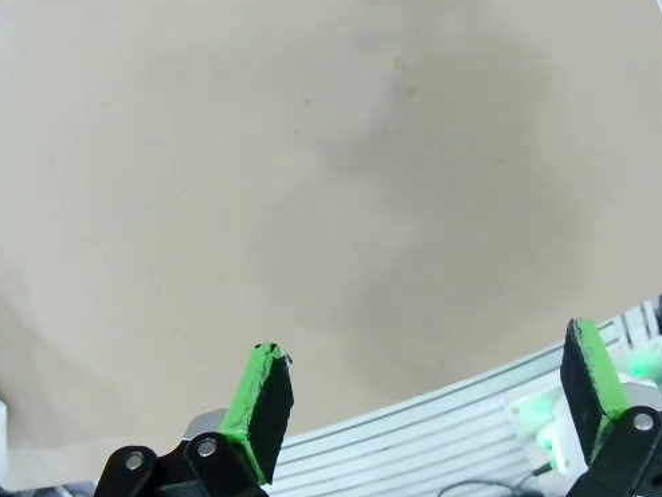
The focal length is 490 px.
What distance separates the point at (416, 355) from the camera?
~42.5 centimeters.

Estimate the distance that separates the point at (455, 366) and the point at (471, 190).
~15.9 centimeters.

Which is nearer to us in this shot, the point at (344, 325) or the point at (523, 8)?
The point at (523, 8).

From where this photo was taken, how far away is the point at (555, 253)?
~38.1 centimeters.

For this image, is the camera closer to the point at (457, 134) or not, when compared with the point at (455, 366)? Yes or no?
Yes.

